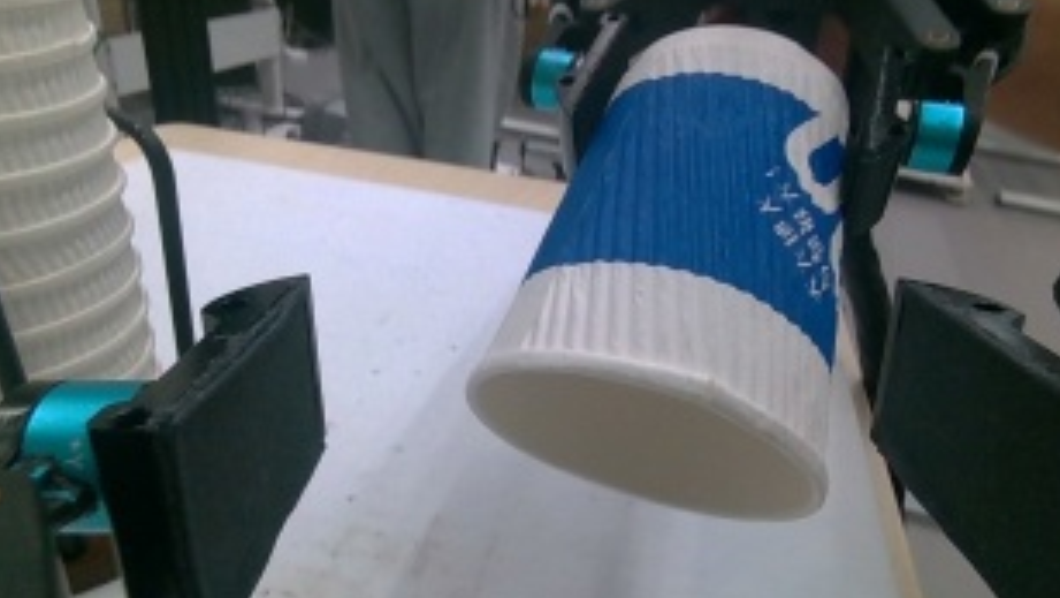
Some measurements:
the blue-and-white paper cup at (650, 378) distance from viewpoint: 4.5 inches
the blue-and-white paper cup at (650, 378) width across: 2.2 inches
